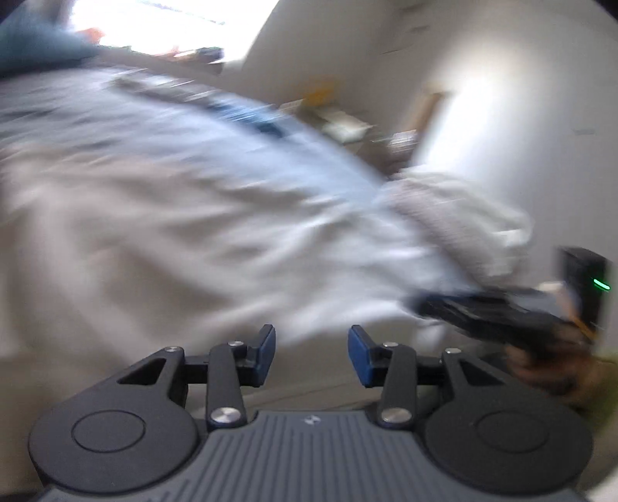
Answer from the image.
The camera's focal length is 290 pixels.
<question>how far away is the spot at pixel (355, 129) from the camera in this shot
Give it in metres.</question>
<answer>Approximately 1.9 meters.</answer>
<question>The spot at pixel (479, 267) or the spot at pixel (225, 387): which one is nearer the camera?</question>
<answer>The spot at pixel (225, 387).</answer>
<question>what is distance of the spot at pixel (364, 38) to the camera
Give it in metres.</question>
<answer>Approximately 2.1 meters.</answer>
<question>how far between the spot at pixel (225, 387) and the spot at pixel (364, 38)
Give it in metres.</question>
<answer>Approximately 3.1 meters.</answer>
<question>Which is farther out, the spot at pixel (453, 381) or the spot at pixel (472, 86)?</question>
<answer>The spot at pixel (472, 86).</answer>
